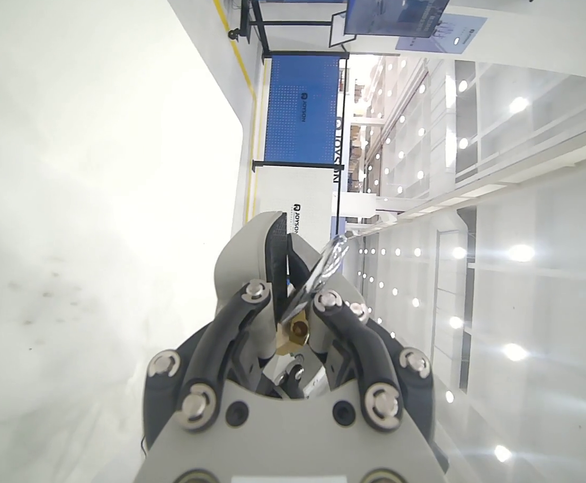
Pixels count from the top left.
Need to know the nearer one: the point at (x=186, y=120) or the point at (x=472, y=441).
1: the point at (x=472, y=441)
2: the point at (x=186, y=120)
2: the point at (x=186, y=120)
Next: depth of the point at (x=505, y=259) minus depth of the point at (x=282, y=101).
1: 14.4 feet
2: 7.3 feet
2: 7.3 feet
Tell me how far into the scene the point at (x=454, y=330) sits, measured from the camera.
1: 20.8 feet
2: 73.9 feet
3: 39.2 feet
1: 20.8 feet
